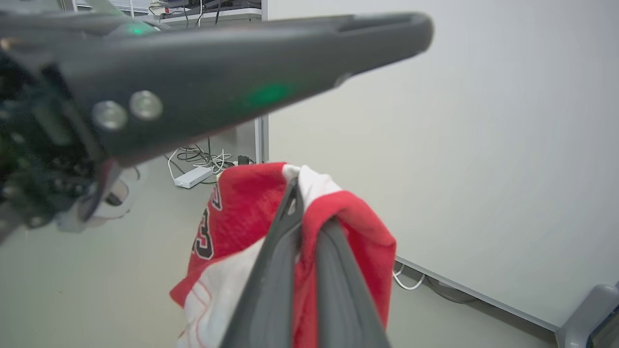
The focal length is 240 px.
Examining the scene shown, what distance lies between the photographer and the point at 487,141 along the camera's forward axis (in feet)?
1.64

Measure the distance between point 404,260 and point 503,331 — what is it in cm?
30.0

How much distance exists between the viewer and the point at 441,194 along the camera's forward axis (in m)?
0.59

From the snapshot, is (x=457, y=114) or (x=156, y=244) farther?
(x=156, y=244)

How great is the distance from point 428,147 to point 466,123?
0.09 metres

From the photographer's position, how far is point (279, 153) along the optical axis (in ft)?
2.90

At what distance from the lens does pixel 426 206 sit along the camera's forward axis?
626mm

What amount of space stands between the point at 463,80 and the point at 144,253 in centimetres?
106.0

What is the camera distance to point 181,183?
119.4 centimetres

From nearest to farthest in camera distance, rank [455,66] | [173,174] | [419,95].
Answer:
[455,66] < [419,95] < [173,174]

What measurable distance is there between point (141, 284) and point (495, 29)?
3.560 ft

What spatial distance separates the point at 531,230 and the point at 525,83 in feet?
1.04

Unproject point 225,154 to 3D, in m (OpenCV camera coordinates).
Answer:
(-0.529, -0.122, 1.530)

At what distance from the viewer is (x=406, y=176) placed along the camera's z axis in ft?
2.07

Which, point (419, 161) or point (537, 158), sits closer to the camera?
point (537, 158)

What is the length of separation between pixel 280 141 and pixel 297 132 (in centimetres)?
9.0

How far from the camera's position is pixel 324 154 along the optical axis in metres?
0.77

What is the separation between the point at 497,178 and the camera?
20.09 inches

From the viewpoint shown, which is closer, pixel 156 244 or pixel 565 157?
pixel 565 157

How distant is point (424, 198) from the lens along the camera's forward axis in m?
0.62

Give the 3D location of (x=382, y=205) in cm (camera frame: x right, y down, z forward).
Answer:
(22.4, 9.5, 70.2)

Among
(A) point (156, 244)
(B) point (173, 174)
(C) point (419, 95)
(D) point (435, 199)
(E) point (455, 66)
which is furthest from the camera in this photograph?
(B) point (173, 174)

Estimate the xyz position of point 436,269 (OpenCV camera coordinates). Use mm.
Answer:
(371, 275, 670)
